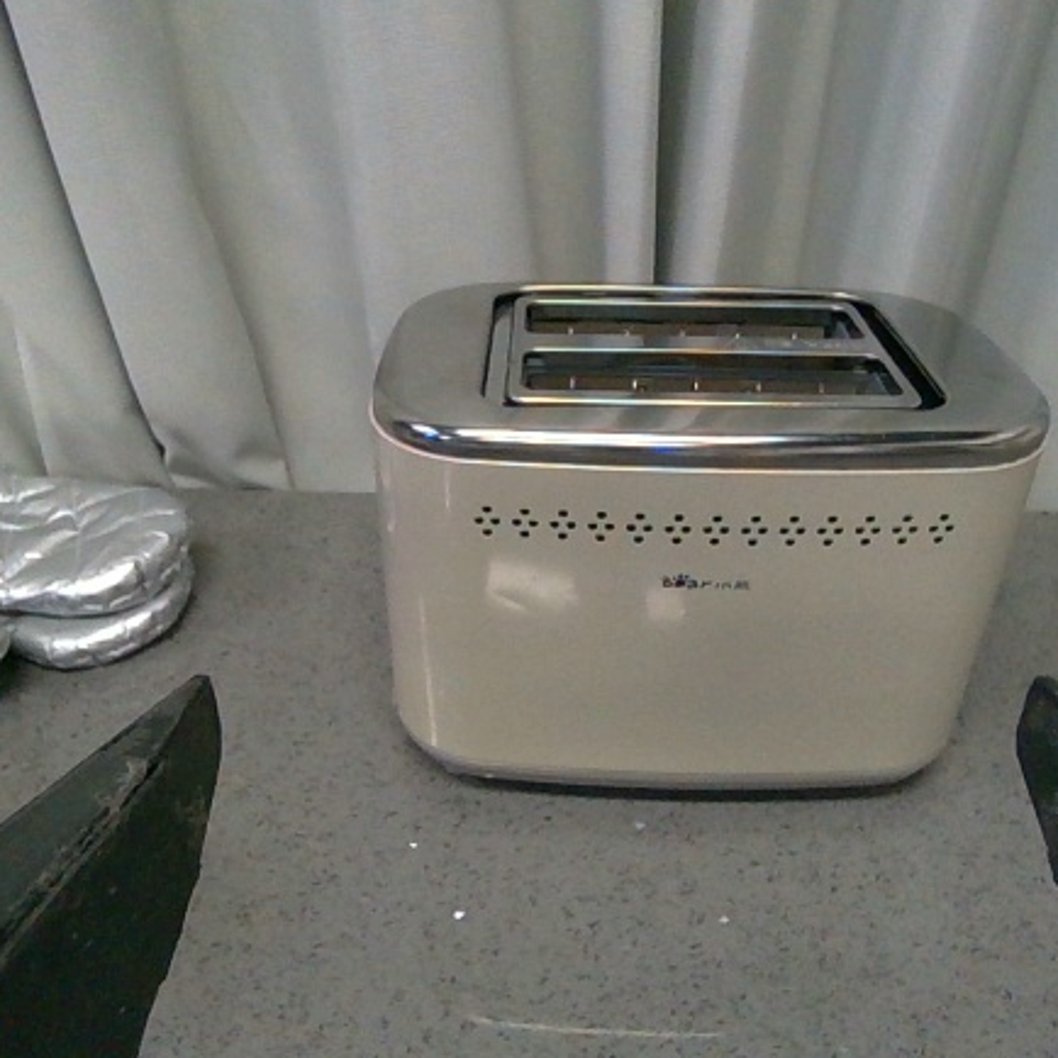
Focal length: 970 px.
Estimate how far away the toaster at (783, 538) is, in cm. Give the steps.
Actual size ≈ 23.3 cm
Edge pixels: (384, 532), (1010, 542)
Size in pixels = √((1010 − 384)² + (542 − 532)²) = 626 px
Depth = focal length × actual size / size in pixels = 970 × 23.3 / 626 = 36.1 cm
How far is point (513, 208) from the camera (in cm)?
53.9
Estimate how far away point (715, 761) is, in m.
0.403
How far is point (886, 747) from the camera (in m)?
0.403
